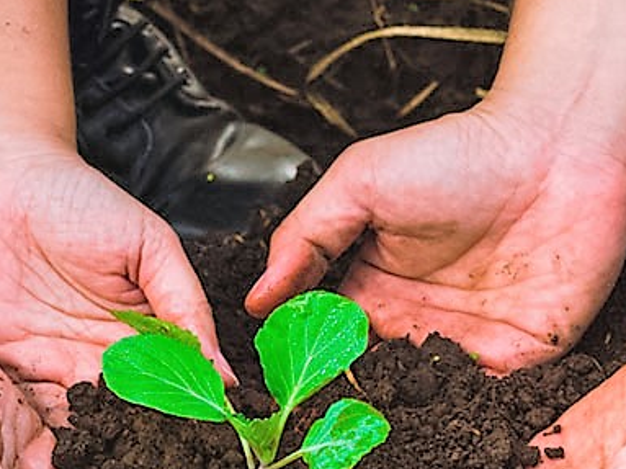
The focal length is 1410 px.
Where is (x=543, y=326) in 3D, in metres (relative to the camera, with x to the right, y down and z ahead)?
(0.28, 0.11, 1.73)

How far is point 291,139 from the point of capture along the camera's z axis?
266cm

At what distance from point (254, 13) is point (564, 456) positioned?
1.47m

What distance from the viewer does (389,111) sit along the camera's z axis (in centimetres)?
269

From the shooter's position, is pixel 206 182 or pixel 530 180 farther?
pixel 206 182

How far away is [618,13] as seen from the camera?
6.14ft

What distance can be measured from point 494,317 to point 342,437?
38cm

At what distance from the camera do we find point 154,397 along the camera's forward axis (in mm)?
1448

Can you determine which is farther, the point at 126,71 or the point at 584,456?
the point at 126,71

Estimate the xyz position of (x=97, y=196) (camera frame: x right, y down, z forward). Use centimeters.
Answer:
(-27, -5, 173)

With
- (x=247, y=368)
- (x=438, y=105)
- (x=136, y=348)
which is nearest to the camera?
(x=136, y=348)

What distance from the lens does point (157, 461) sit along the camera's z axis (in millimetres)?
1554

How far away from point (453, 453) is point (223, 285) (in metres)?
0.45

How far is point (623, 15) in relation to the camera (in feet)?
6.13

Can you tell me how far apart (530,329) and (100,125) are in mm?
903

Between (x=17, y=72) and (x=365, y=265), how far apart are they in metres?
0.53

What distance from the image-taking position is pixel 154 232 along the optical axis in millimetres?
1700

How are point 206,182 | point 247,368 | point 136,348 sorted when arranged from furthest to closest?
point 206,182 > point 247,368 > point 136,348

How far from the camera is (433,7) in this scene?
9.30 ft

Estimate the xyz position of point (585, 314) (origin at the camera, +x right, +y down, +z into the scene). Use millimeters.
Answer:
(339, 99, 1756)

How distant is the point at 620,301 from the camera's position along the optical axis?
184 cm

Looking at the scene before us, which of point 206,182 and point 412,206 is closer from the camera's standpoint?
point 412,206

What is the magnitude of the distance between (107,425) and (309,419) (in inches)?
9.1
